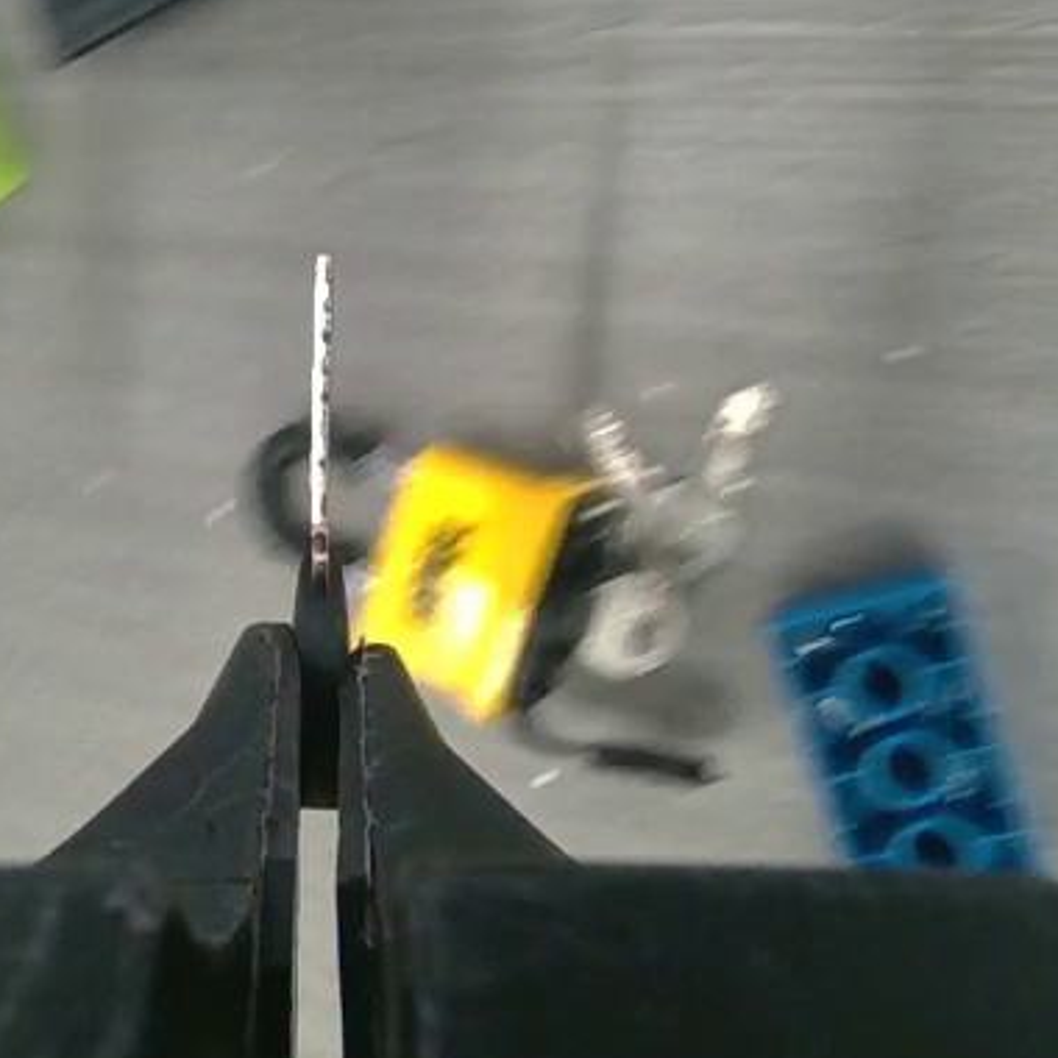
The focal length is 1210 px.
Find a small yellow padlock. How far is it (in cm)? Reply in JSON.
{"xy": [469, 572], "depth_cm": 23.0}
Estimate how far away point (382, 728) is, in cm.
10.9
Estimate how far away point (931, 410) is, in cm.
22.0
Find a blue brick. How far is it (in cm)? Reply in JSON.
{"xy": [892, 722], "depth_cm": 21.3}
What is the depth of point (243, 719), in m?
0.11
